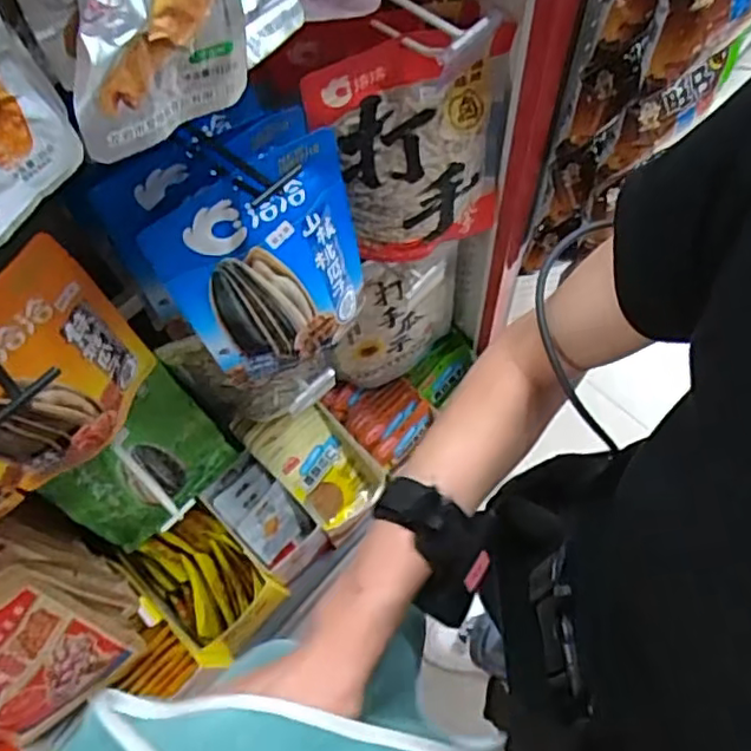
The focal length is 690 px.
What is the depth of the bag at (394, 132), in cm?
63.5
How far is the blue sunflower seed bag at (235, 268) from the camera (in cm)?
54.9
